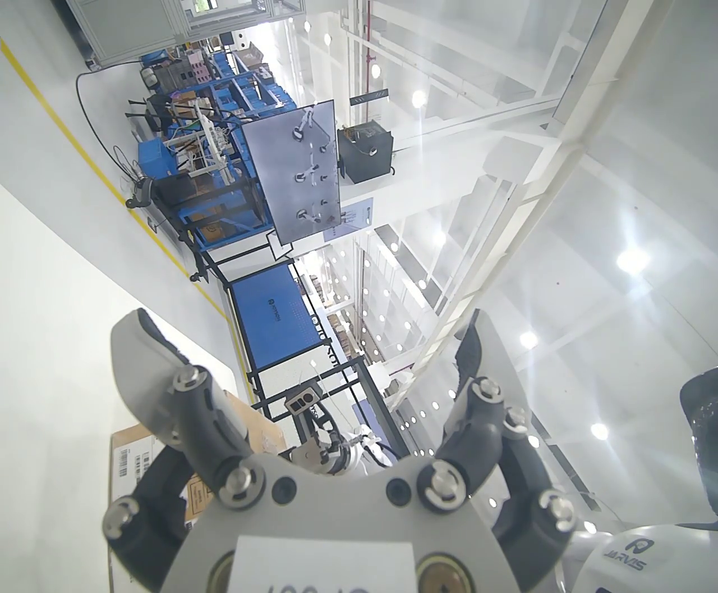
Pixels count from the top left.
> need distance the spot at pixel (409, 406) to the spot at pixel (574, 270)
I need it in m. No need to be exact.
Roughly 4.2 meters
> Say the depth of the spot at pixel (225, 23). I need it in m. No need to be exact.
Roughly 2.3 meters
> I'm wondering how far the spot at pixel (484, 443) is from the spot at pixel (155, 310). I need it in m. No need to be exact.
Roughly 2.2 meters
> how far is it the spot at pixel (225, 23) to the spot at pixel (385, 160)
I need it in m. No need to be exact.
Roughly 2.4 meters
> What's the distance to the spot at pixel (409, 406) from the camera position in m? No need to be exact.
Roughly 6.0 meters
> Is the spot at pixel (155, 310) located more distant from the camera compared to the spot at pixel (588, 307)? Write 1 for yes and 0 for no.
0
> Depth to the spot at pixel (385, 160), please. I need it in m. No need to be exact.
Roughly 3.8 meters
